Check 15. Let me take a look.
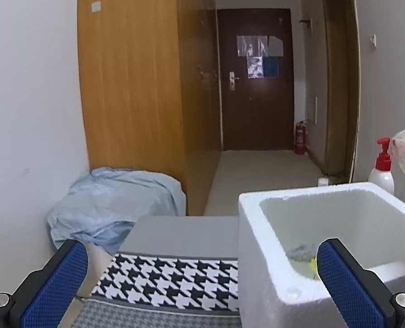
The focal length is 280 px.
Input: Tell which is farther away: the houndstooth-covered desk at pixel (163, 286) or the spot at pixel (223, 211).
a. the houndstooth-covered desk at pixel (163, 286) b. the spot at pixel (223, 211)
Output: b
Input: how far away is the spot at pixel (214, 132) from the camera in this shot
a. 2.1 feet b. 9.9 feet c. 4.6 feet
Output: b
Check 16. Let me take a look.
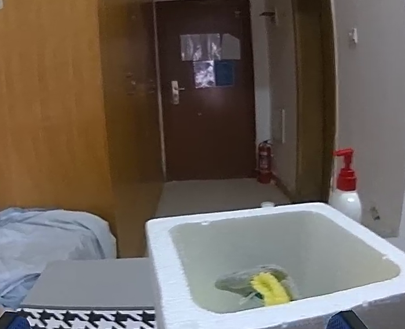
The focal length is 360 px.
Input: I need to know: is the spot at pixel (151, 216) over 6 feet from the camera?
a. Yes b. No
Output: a
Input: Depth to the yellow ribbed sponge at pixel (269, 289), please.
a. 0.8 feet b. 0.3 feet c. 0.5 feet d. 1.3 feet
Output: a
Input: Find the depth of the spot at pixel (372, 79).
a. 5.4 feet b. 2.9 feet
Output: a
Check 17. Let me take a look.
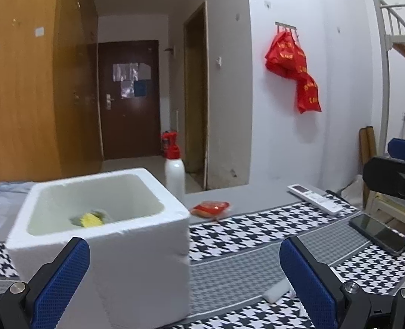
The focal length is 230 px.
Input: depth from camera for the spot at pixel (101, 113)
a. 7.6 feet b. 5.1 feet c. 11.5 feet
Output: c
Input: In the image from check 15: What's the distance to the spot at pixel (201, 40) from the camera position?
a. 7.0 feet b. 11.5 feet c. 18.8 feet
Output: a
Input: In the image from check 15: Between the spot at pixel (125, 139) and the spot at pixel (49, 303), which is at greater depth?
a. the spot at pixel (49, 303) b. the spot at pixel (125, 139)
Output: b
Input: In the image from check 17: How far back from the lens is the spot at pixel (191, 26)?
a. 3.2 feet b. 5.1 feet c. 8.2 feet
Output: c
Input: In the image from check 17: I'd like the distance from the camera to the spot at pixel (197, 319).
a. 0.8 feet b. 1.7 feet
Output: a
